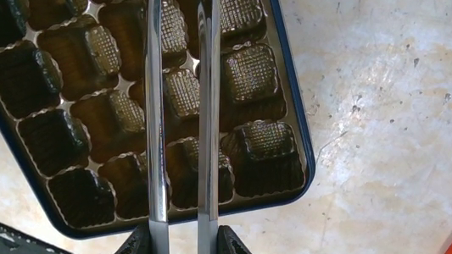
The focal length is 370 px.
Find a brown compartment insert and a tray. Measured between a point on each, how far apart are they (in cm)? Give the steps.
Brown compartment insert: at (20, 68), depth ~ 24.8 cm
Tray: at (45, 30), depth ~ 21.1 cm
Gap across the image ~ 3.4 cm
Depth gap = 24.8 - 21.1 = 3.7 cm
Distance = sqrt(gap across the image**2 + depth gap**2) = sqrt(3.4**2 + 3.7**2) = 5.0 cm
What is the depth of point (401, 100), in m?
0.23
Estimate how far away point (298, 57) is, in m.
0.23
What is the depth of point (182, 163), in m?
0.25
